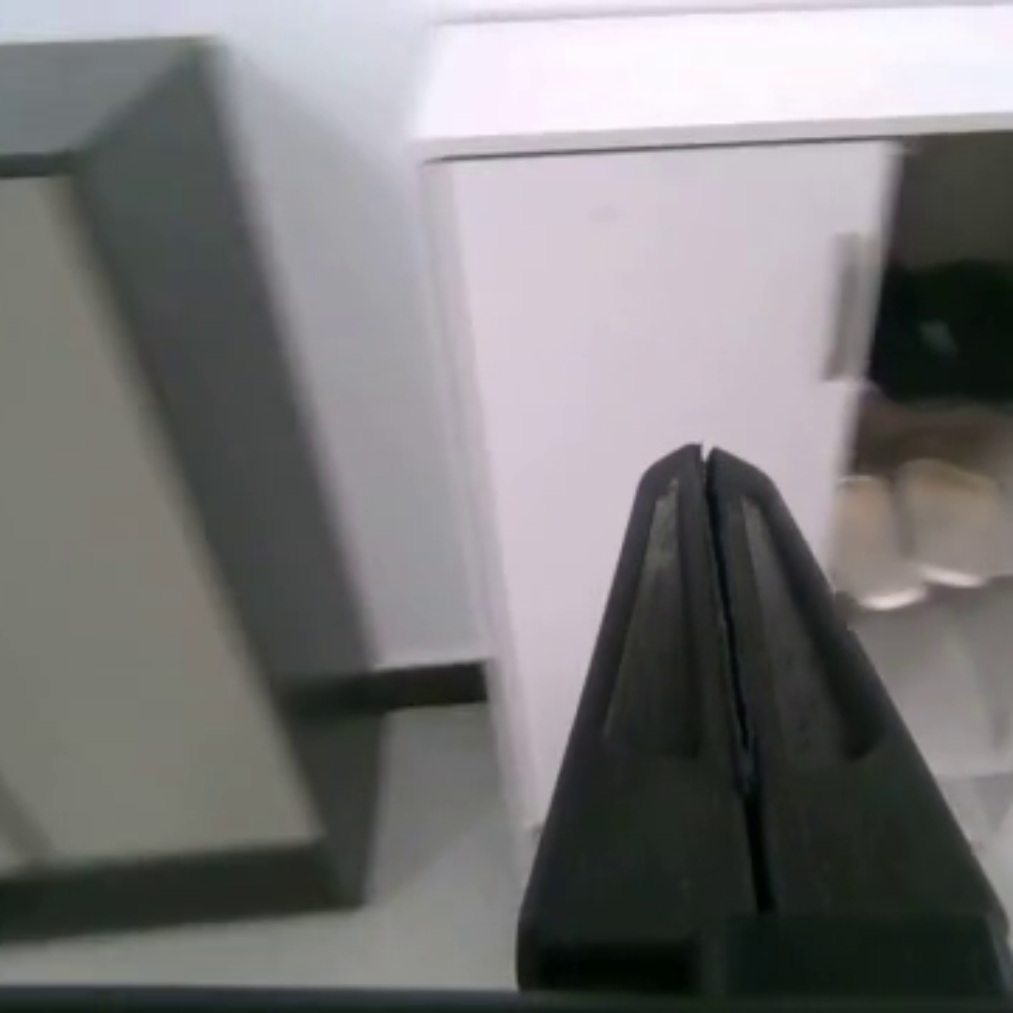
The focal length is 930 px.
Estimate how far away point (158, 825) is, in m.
0.770
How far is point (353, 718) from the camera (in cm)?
91.5
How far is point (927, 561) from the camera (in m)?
0.765
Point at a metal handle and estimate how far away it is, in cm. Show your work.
Position in the image: (854, 251)
Opposite edges: (845, 377), (858, 234)
Span in pixels = sqrt((858 - 845)**2 + (377 - 234)**2) = 144 px
Real span ~ 8.2 cm
Depth = focal length * real span / span in pixels = 930 * 8.2 / 144 = 53.0 cm
